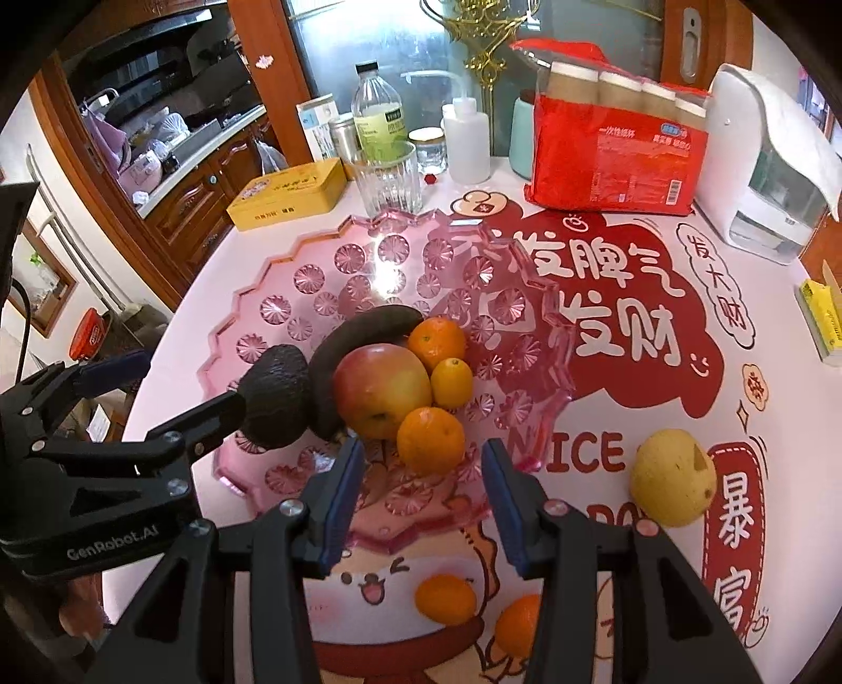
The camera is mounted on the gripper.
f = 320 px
- the tangerine at pixel (431, 438) width (centimetres): 4
- the small yellow carton at pixel (311, 188) camera range (centimetres): 38
